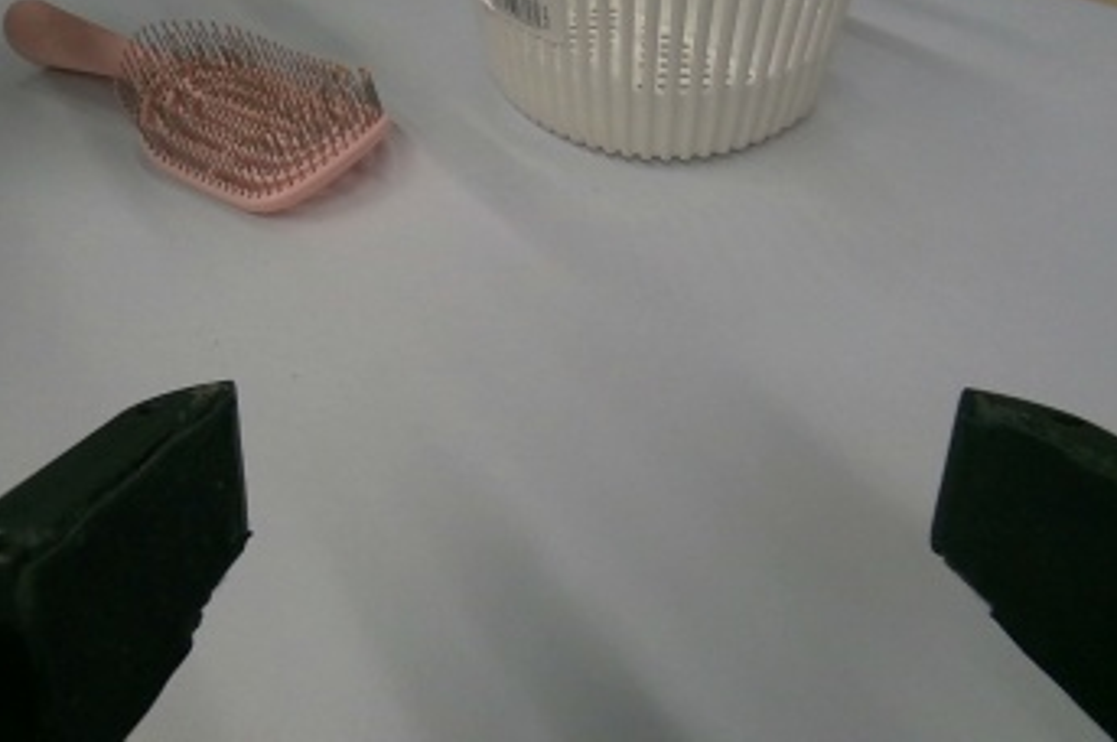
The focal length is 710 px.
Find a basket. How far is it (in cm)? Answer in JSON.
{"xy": [672, 50], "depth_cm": 23.6}
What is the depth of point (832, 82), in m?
0.293
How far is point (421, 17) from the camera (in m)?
0.352
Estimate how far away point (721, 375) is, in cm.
20.8
